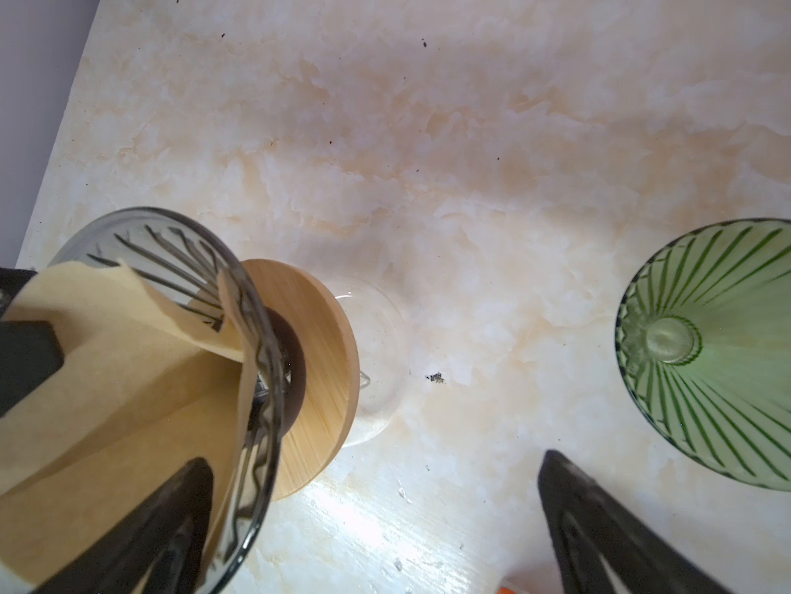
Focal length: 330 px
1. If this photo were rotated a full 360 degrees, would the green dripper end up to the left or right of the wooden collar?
right
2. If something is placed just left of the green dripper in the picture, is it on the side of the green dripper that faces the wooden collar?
yes
